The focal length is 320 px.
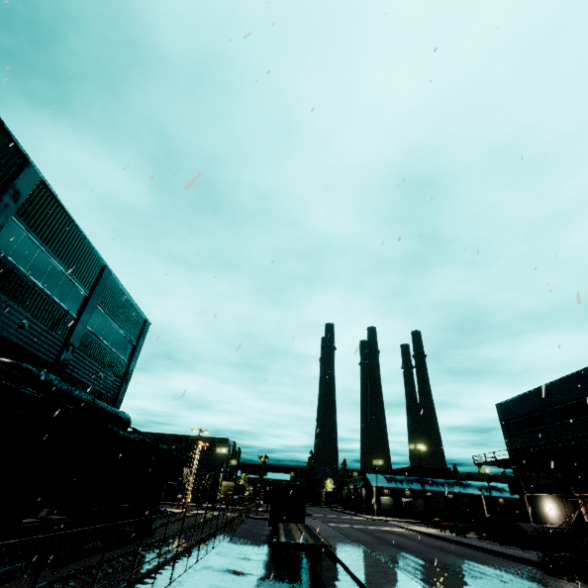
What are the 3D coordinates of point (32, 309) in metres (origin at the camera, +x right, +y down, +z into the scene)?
(-13.13, 0.75, 16.31)

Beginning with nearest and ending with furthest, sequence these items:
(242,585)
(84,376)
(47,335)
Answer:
(242,585) < (47,335) < (84,376)

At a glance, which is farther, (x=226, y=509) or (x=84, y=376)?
(x=226, y=509)

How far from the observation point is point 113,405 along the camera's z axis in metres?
24.7

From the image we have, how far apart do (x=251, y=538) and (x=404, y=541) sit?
14.5m

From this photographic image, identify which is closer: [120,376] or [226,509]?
[120,376]

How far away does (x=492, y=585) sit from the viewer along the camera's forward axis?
599 inches

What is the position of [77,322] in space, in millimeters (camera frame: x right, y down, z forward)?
(-13007, 1673, 19516)

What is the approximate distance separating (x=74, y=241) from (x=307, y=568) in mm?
22264

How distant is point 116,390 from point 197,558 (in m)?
14.6

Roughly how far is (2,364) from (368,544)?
1108 inches

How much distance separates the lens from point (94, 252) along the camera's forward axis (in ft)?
67.8

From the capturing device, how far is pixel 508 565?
2099cm

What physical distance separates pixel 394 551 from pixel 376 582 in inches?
522

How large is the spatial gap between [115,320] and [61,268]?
22.3ft

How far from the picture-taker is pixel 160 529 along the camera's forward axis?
24.2 meters

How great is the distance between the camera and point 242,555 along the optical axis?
1861 centimetres

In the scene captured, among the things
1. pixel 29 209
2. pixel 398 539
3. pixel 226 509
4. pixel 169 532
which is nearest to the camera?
pixel 29 209

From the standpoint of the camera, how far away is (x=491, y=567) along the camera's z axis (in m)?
19.8

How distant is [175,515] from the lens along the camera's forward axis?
118ft

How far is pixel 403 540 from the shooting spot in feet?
100

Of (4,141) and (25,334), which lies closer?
(4,141)

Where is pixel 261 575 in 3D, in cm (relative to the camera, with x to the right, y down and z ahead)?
(-145, 1297, 1501)
